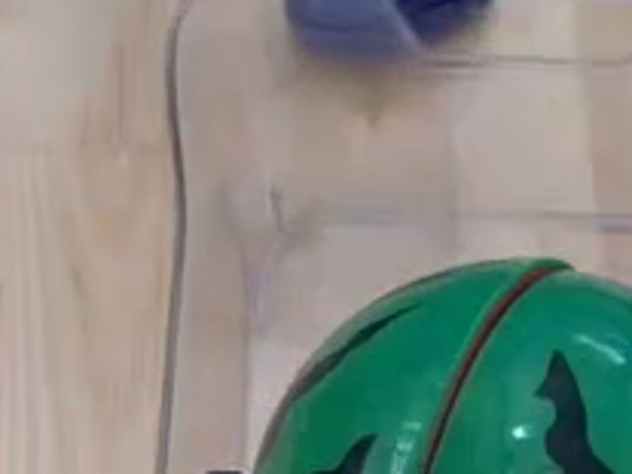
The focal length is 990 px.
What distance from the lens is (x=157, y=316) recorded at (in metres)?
0.30

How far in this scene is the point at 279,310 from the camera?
11.86 inches

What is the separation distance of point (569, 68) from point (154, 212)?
145mm

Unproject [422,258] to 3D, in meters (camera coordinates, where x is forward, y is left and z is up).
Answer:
(0.307, -0.034, -0.007)

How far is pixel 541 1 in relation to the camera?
34.6cm

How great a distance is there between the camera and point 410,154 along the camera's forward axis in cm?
32.2

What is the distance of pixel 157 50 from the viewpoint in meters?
0.34

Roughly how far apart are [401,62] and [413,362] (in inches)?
10.03

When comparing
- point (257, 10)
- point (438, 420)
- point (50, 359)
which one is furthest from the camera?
point (257, 10)

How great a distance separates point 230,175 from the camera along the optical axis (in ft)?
1.05

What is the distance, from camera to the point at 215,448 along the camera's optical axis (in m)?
0.28

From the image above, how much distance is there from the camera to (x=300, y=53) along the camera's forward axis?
0.34 metres

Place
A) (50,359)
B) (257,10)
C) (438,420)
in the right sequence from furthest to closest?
(257,10), (50,359), (438,420)

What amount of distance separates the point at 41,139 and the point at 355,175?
9.8 centimetres

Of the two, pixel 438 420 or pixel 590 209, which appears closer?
pixel 438 420

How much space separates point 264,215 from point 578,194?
3.96 inches

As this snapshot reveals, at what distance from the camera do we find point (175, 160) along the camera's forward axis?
1.059 feet

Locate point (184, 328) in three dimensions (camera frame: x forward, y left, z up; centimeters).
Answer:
(30.0, 3.8, -2.8)

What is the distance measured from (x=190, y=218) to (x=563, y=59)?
0.445 ft

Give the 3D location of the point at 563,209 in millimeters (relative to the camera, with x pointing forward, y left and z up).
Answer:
(313, -80, 9)

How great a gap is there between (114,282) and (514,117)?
138 millimetres

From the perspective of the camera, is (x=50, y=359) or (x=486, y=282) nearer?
(x=486, y=282)

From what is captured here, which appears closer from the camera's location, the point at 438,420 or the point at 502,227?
the point at 438,420
